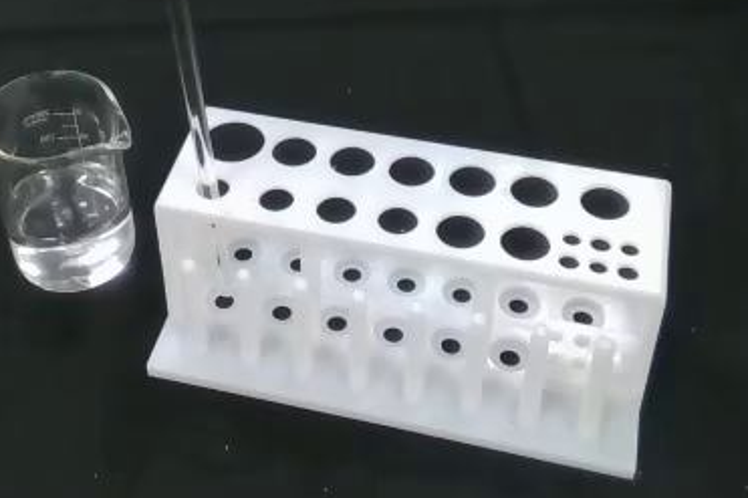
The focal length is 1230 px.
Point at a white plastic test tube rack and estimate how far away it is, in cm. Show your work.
Location: (452, 293)
Opposite edges: (160, 239), (658, 331)
Span in pixels = √((658 − 160)² + (331 − 239)²) = 506 px
Real span ≈ 22.6 cm
Distance = focal length × real span ÷ span in pixels = 1230 × 22.6 ÷ 506 = 54.9 cm
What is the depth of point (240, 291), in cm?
59.5
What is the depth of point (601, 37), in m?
0.783
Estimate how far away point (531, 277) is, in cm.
52.8
